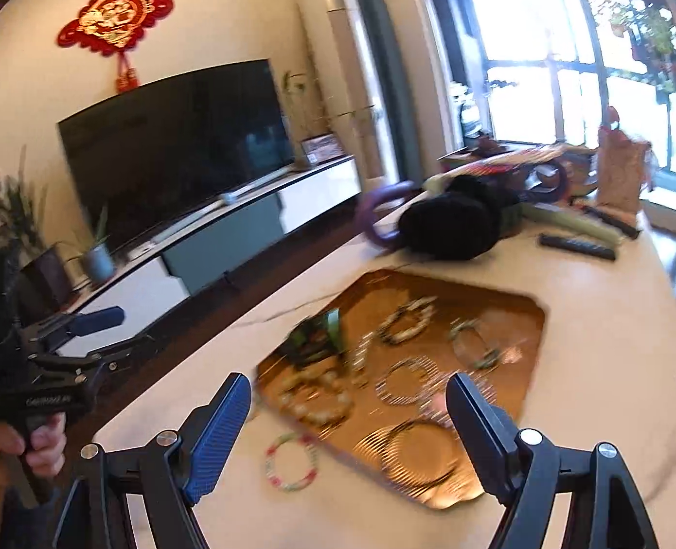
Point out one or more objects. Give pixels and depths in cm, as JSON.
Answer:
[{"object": "tray", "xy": [520, 314], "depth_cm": 29.4}]

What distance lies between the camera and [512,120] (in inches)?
102.35

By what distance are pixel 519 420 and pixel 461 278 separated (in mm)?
225

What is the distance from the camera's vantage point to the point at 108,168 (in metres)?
0.879

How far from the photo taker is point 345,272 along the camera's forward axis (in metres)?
0.470

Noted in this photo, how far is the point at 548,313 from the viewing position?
284 mm

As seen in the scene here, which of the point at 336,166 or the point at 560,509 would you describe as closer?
the point at 560,509

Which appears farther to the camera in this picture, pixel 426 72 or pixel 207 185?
pixel 426 72

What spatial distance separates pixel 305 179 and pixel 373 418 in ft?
4.462

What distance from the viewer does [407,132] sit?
190.2cm

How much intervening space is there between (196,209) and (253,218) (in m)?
0.265

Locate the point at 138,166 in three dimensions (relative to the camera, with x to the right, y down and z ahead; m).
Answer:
(-0.819, -0.460, 0.977)

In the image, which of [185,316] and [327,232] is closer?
[185,316]

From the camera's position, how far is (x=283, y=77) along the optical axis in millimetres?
1446

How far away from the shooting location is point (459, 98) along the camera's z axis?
2063 millimetres

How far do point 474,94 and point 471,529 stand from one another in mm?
3141

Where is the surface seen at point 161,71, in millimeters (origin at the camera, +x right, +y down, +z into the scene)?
(-881, -1032, 1043)

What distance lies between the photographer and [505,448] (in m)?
0.061
